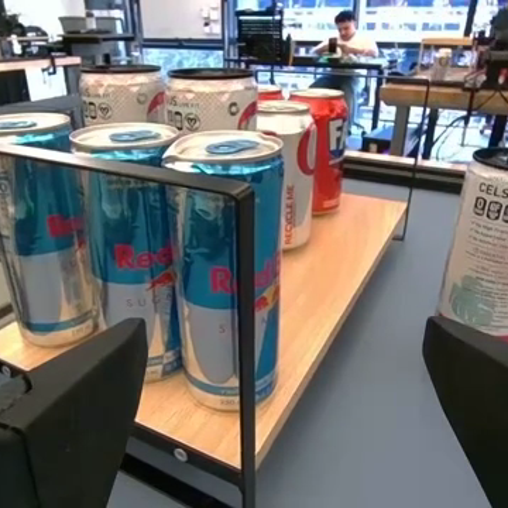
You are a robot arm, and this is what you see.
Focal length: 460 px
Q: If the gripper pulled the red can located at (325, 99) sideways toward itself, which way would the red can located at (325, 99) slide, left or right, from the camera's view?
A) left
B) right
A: A
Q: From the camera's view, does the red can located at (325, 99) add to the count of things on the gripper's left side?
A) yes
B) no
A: B
